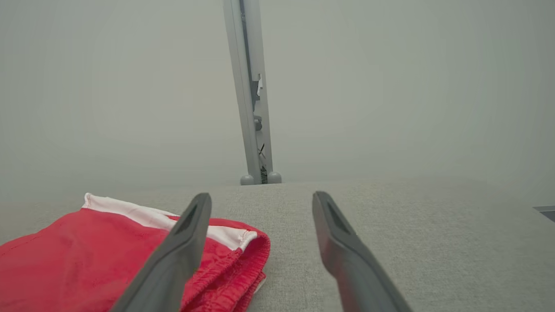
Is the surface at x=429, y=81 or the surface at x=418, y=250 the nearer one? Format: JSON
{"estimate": "surface at x=418, y=250"}
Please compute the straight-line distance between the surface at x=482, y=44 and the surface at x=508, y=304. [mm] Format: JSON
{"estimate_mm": 595}
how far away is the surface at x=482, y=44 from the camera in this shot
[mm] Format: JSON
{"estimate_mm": 587}
